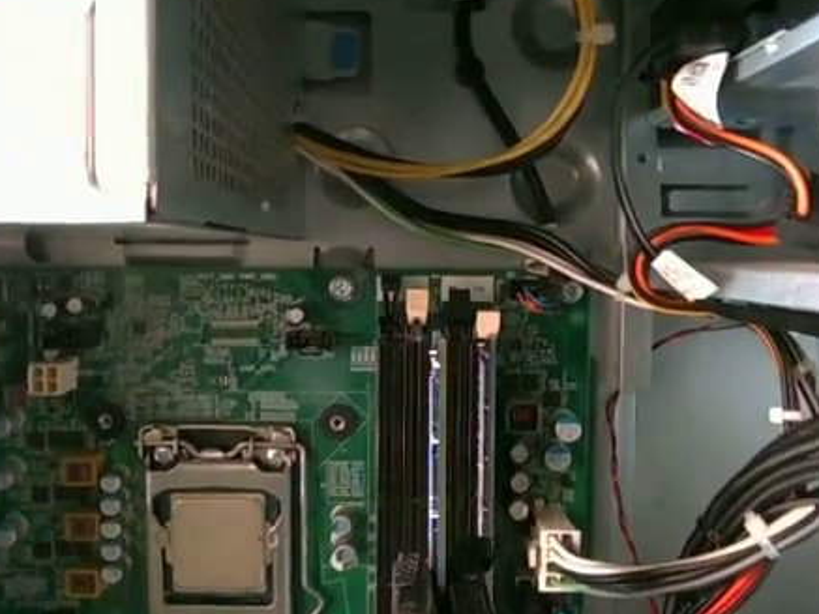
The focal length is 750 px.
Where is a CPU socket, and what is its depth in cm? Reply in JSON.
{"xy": [218, 482], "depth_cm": 23.4}
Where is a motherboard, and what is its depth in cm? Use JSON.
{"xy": [109, 474], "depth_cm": 23.2}
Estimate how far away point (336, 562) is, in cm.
23.9
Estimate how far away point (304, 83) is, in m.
0.243
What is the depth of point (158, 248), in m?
0.240
